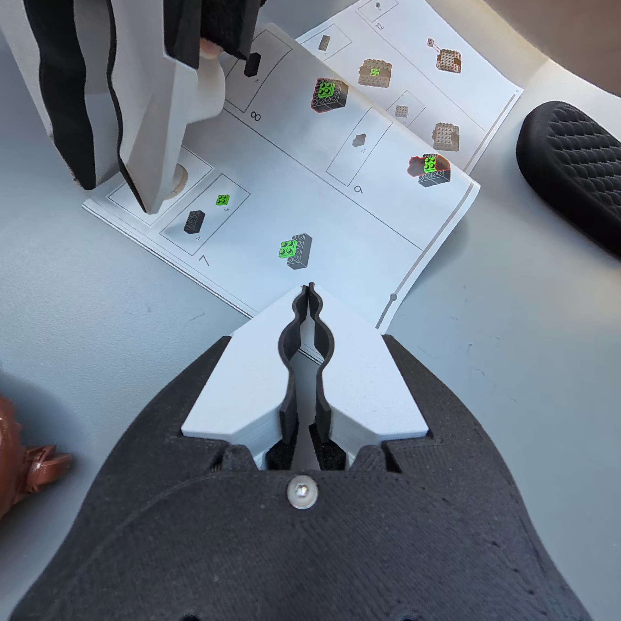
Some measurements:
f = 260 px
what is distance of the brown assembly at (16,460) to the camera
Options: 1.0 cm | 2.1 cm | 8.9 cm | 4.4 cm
8.9 cm
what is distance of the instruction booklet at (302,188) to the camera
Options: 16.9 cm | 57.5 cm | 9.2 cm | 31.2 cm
16.9 cm
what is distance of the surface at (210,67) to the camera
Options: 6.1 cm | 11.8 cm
11.8 cm
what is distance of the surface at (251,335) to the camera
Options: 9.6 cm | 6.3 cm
9.6 cm
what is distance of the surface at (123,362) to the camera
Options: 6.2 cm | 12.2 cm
12.2 cm
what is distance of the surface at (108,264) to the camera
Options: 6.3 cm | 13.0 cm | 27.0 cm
13.0 cm
